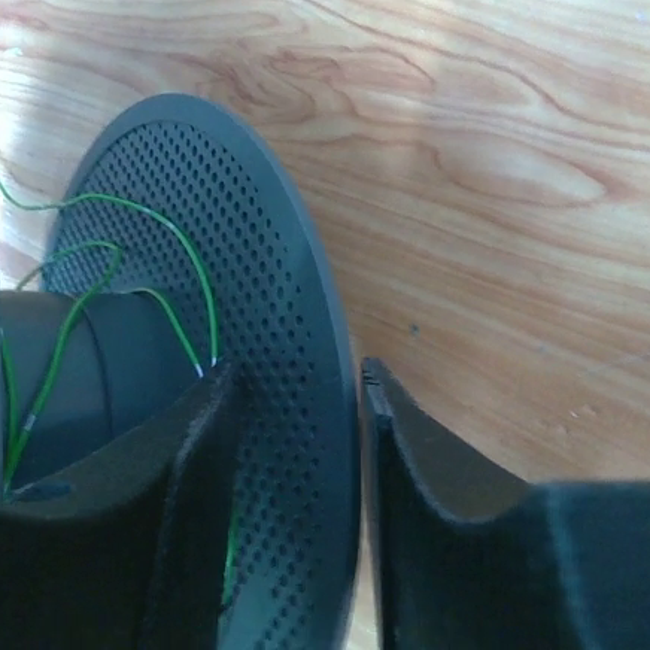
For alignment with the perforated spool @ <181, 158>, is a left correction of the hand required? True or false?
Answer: True
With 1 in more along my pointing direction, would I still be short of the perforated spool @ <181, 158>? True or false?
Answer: True
